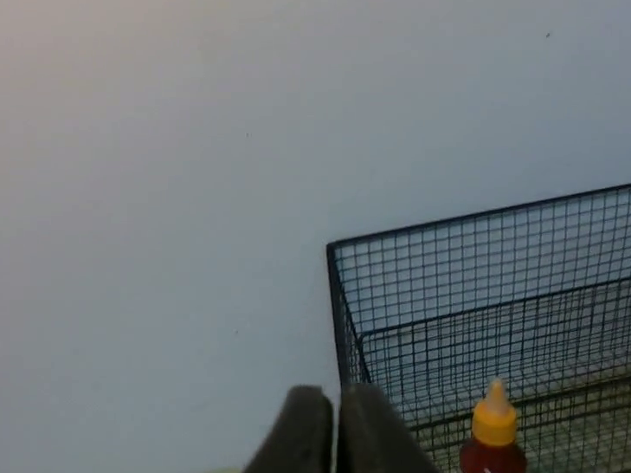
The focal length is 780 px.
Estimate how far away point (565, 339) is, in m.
0.82
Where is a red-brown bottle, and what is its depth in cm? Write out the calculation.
Pixel: (492, 459)
Endpoints: (460, 459), (525, 459)
Size in the image = 525 − 460 = 65 px
Actual size ≈ 5.2 cm
Distance from the camera = focal length × actual size ÷ size in the image = 780 × 5.2 ÷ 65 = 62.4 cm
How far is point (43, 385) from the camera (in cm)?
69.8
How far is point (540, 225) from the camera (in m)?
0.74
